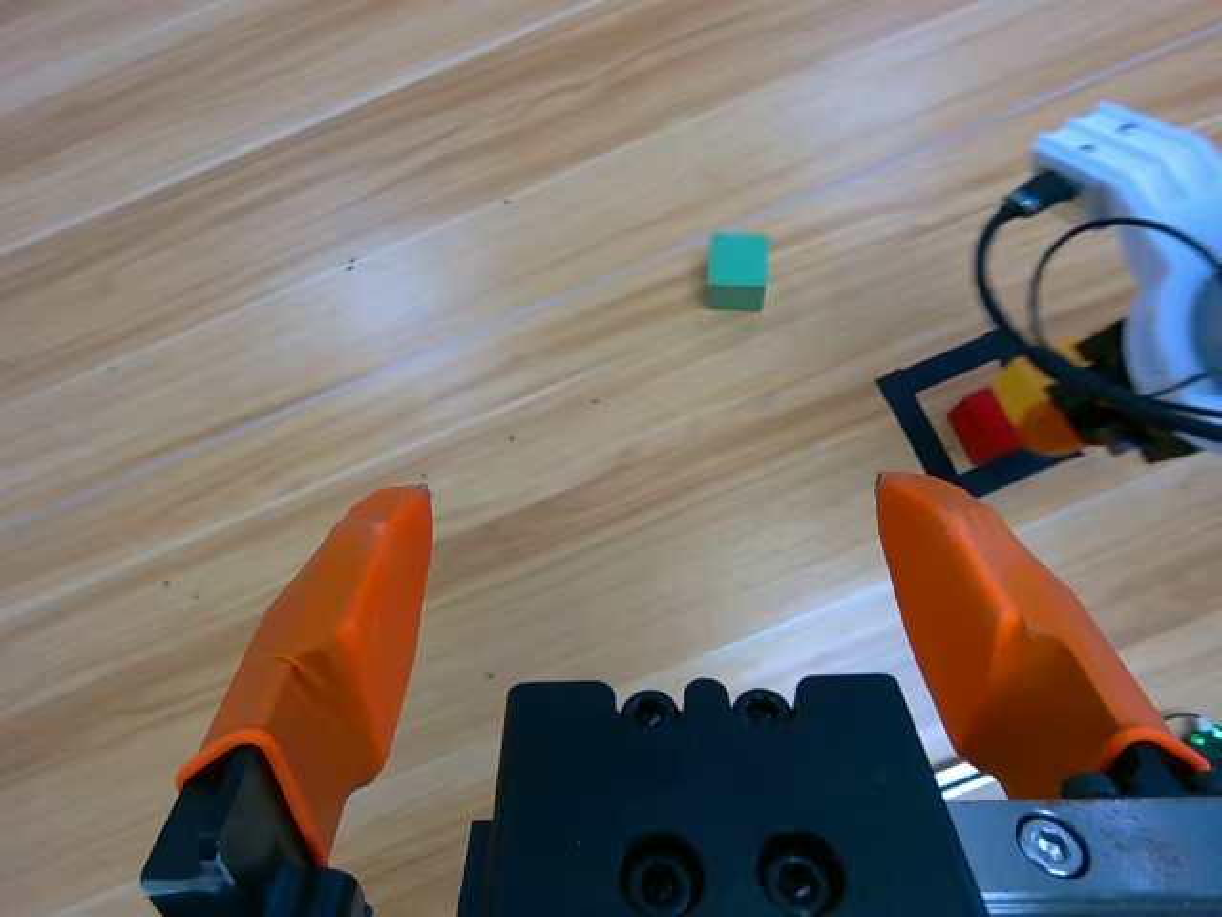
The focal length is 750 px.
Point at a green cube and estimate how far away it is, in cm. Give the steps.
Position in the image: (736, 253)
Opposite edges: (739, 234), (739, 310)
Span in the image = 310 - 234 = 76 px
True span ≈ 5.3 cm
Depth = focal length * true span / span in the image = 750 * 5.3 / 76 = 52.3 cm
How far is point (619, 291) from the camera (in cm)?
57.0
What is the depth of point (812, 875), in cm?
6.5
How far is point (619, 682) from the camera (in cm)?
50.0
